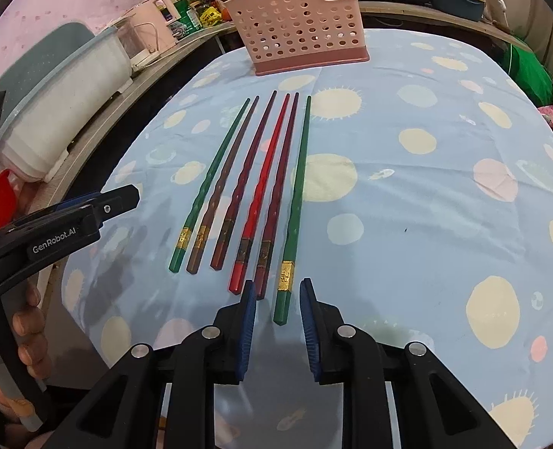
Is the point at (193, 98) at a shallower depth than the tablecloth located at (447, 202)?
no
Is the point at (298, 248) at a shallower depth than the point at (400, 328)?
no
Is the point at (433, 348) at a shallower depth than the point at (178, 266)?
yes
Is the point at (278, 244) at a shallower depth than the point at (252, 399)?
no
